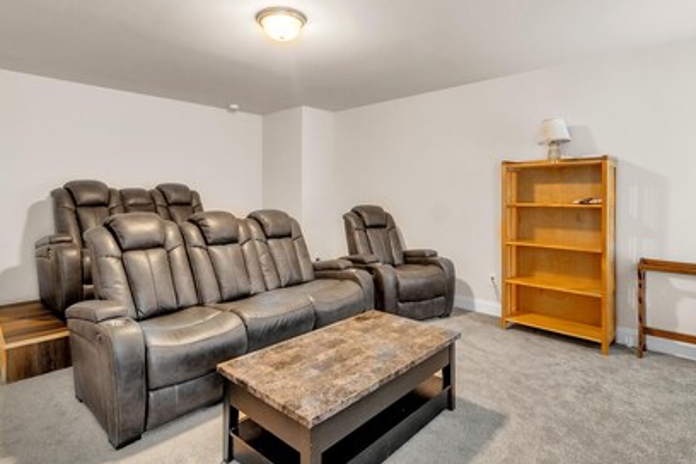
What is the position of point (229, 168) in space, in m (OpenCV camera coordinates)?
(-1.67, -0.92, 5.61)

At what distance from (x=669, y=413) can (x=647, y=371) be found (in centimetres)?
66

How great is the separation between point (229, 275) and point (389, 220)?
2.19 m

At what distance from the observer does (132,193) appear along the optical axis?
4257mm

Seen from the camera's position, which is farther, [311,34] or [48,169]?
[48,169]

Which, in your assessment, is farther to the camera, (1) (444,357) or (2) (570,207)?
(2) (570,207)

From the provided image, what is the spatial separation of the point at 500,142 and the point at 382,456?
3291 millimetres

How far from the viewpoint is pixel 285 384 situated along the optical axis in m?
1.82

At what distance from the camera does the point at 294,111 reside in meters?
5.49

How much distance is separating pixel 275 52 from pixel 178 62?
3.07ft

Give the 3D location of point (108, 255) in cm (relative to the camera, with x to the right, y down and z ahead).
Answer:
(-151, 13, 255)

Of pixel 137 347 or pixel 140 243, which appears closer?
pixel 137 347

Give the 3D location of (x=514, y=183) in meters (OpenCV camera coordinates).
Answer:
(1.62, -0.51, 4.13)

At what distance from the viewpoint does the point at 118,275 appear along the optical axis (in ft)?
8.33

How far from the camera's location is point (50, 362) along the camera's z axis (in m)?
2.88

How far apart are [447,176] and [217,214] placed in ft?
8.75

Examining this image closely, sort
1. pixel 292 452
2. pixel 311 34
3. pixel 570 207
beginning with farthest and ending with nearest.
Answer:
pixel 570 207 > pixel 311 34 > pixel 292 452

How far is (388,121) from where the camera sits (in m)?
5.19

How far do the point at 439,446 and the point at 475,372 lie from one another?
0.96 meters

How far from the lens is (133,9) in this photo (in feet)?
8.04

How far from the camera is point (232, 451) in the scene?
6.71 ft

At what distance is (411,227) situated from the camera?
5114 millimetres

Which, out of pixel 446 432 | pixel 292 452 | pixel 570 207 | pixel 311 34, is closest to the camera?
pixel 292 452
